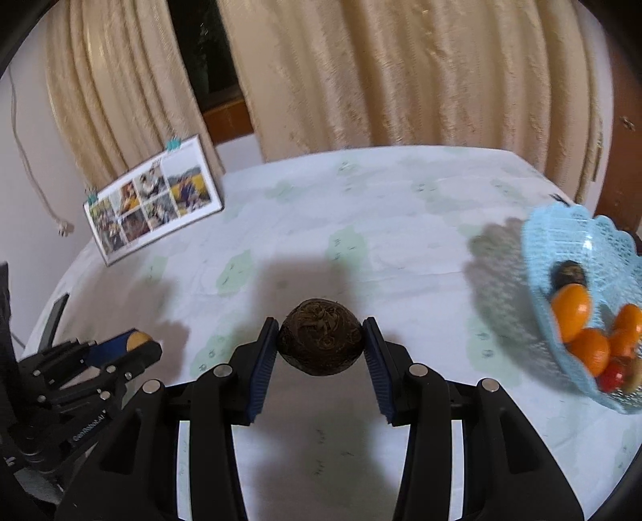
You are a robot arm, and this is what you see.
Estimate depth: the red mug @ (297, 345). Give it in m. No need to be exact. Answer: can't see any red mug
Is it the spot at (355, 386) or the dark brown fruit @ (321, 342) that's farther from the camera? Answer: the spot at (355, 386)
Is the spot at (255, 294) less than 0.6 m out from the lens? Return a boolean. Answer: true
